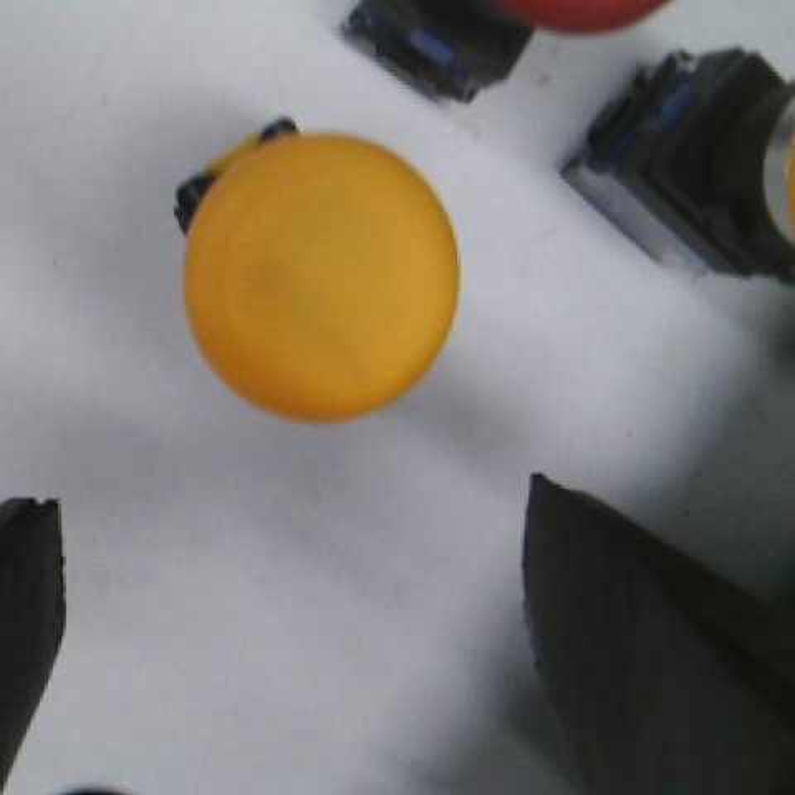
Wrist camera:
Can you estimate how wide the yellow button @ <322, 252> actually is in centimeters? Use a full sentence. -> Measured across, the yellow button @ <322, 252> comes to 4 cm.
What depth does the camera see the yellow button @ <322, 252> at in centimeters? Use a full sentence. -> The camera sees the yellow button @ <322, 252> at a depth of 11 cm.
